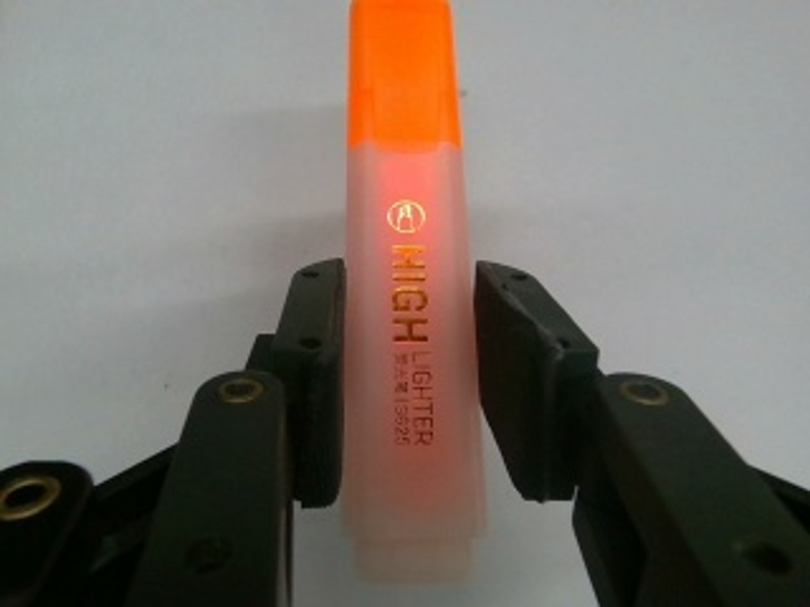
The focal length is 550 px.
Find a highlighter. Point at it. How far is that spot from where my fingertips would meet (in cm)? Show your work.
Where the fingertips would meet: at (421, 313), depth ≈ 11.2 cm
Highlighter: at (411, 456), depth ≈ 8.8 cm
Forward = object depth - fingertip depth = 8.8 - 11.2 = -2.4 cm
Right of the fingertips ≈ -0.4 cm
Down from the fingertips ≈ 2.2 cm
Distance = √(forward² + right² + down²) = √((-2.4)² + (-0.4)² + 2.2²) = 3.3 cm
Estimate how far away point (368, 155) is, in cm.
9.8
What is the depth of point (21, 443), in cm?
13.6
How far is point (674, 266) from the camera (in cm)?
17.4
